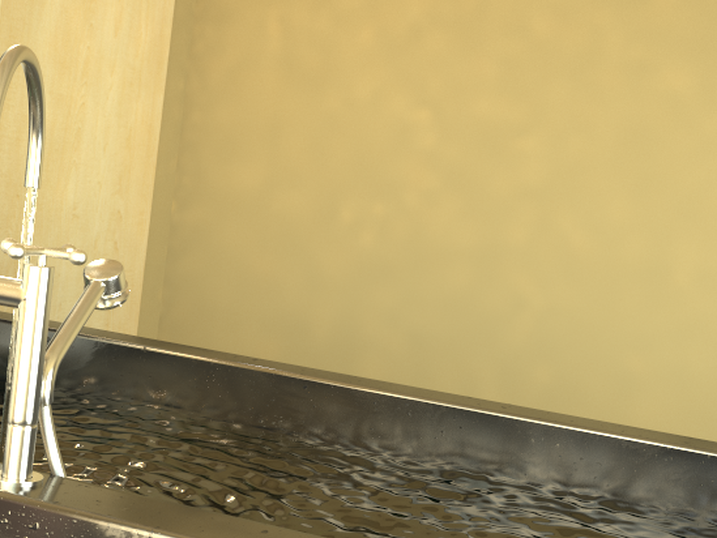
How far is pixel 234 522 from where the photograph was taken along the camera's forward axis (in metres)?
1.16

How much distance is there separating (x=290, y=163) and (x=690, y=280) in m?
1.66

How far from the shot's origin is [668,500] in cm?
188

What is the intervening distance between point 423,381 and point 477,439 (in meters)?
2.56

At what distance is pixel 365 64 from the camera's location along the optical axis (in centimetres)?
462

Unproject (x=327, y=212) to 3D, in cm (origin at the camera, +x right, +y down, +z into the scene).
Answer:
(-12, -23, 469)

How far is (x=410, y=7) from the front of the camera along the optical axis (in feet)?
14.9

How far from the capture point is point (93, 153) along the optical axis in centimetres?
435

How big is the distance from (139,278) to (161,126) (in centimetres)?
63

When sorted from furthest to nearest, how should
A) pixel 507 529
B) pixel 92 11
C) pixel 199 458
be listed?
pixel 92 11, pixel 199 458, pixel 507 529

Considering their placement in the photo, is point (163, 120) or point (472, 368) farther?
point (163, 120)

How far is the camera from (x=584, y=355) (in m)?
4.31

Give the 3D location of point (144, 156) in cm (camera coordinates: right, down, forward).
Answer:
(-85, -45, 467)

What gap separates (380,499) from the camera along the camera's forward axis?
5.76 ft

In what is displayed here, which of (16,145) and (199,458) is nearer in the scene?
(199,458)

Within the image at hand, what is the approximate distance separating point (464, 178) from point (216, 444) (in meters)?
2.65

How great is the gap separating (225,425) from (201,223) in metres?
2.81

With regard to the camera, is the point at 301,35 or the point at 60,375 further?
the point at 301,35

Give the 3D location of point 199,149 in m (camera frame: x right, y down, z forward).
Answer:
(-0.66, -0.50, 4.90)

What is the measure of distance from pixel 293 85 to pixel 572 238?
1308 mm

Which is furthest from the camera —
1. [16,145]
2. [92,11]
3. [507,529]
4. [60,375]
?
[92,11]

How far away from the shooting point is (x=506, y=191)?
174 inches

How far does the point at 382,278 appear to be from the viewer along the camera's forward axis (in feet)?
15.1
